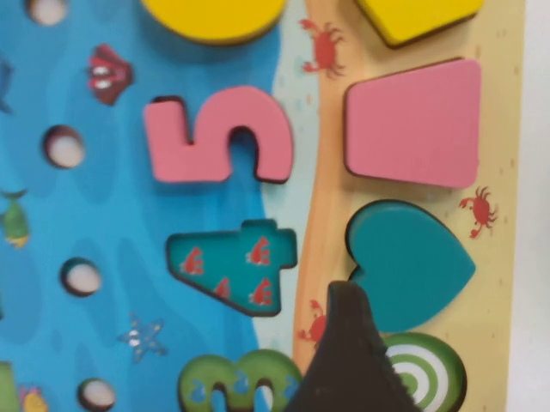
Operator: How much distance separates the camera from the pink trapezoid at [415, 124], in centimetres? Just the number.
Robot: 13.2
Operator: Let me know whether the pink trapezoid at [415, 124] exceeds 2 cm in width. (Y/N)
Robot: Y
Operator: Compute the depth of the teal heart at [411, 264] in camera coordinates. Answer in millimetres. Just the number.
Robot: 141
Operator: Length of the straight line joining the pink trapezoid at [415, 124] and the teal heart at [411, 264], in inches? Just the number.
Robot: 1.5
